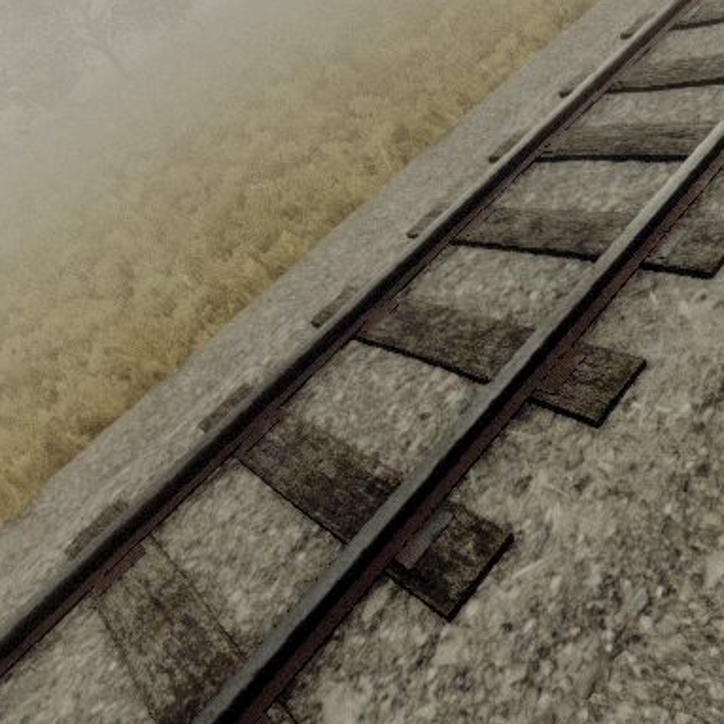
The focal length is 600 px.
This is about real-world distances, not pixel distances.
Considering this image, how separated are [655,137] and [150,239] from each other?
23.6 feet

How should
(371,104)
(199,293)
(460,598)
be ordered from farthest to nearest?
1. (371,104)
2. (199,293)
3. (460,598)

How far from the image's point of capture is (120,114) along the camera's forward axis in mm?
21125

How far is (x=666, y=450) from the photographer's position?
298 cm

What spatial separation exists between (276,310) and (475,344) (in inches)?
94.6

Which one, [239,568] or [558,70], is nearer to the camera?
[239,568]

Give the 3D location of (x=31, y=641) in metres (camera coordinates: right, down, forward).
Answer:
(-1.97, 1.65, 3.53)

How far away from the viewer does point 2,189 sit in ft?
67.9

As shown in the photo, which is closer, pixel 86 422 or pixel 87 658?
pixel 87 658

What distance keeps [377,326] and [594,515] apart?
6.99 feet

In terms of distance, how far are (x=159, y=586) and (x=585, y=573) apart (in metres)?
2.30

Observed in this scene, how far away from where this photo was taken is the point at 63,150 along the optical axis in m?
20.4

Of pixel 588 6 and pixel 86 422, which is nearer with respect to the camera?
pixel 86 422

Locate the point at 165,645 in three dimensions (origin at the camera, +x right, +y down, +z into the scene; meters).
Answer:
(-1.04, 1.48, 3.17)

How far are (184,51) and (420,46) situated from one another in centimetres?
2204

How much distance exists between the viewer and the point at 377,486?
133 inches

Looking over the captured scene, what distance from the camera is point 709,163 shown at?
4248mm

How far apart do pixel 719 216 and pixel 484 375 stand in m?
1.86

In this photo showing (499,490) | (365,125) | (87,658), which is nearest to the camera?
(499,490)

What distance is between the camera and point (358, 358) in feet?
14.4

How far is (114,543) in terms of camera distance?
3773 mm

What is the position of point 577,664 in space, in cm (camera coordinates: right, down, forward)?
(85, 121, 253)

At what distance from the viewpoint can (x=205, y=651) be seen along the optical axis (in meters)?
3.05
